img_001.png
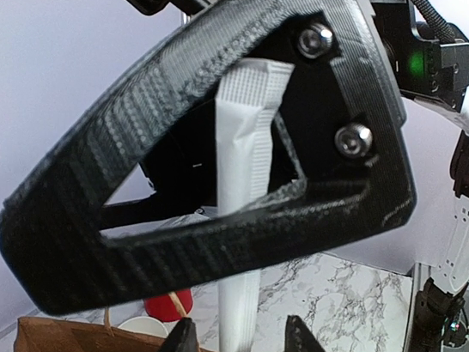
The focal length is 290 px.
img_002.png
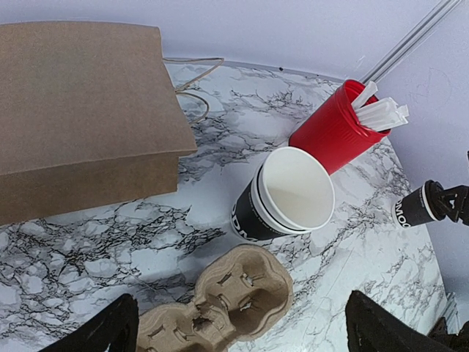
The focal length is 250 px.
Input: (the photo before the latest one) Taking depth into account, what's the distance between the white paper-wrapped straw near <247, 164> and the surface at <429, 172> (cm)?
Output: approx. 69.6cm
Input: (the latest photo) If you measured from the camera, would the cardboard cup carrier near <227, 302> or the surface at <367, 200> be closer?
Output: the cardboard cup carrier near <227, 302>
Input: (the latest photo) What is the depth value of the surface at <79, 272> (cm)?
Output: approx. 23.3cm
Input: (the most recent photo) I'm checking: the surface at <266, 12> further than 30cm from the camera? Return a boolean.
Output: true
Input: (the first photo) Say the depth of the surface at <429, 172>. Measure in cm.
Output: approx. 57.8cm
